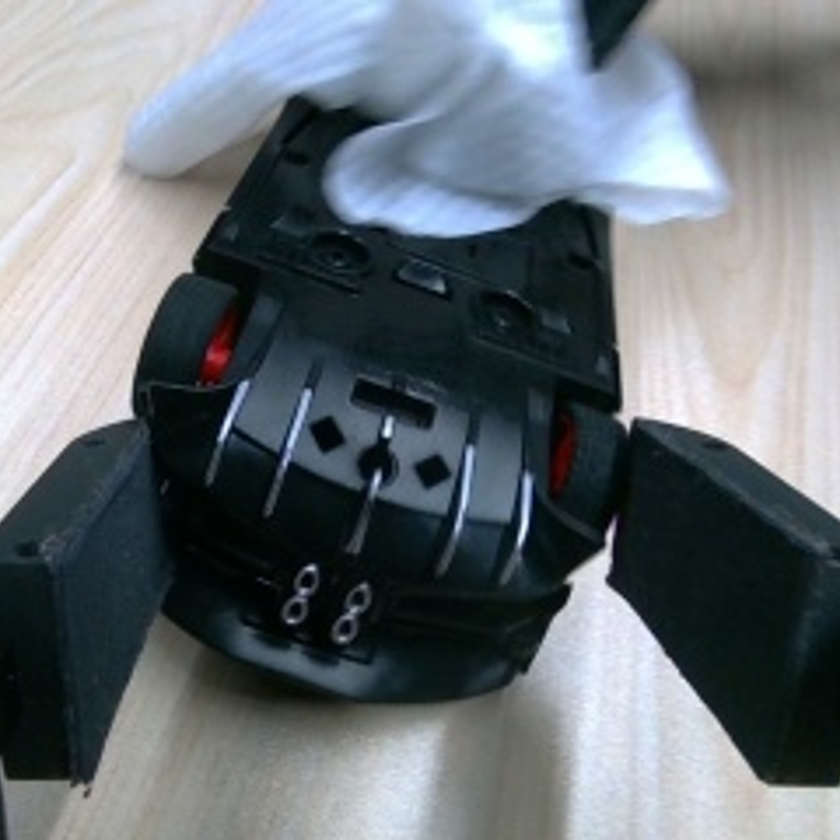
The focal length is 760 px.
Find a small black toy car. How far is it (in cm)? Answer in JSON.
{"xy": [379, 369], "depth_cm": 8.7}
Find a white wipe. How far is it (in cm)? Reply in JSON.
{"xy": [512, 131], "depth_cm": 12.0}
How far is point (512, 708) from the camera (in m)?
0.116
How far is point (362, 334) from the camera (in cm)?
9.0
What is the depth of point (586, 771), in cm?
11.1
